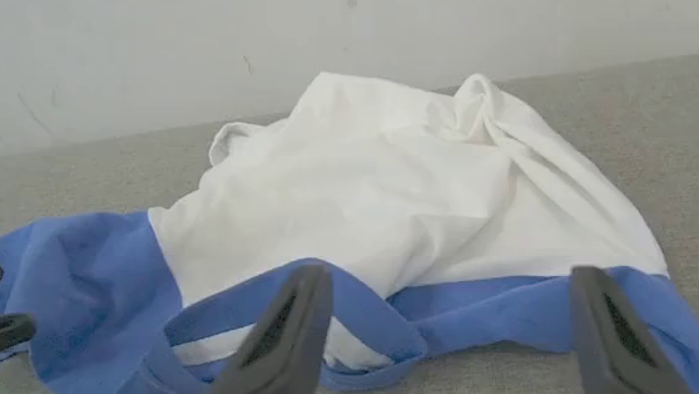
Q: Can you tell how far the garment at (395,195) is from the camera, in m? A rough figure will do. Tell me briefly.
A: The camera sees the garment at (395,195) at a depth of 0.33m.
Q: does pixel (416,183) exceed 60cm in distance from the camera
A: no
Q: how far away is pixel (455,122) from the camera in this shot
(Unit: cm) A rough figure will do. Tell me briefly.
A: The camera sees pixel (455,122) at a depth of 36cm.
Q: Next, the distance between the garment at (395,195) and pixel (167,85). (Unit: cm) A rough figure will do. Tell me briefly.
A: The distance from the garment at (395,195) to pixel (167,85) is 46cm.
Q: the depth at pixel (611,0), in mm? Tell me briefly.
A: In camera coordinates, pixel (611,0) has a depth of 582mm.
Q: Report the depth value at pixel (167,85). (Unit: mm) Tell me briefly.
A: Pixel (167,85) has a depth from the camera of 715mm.
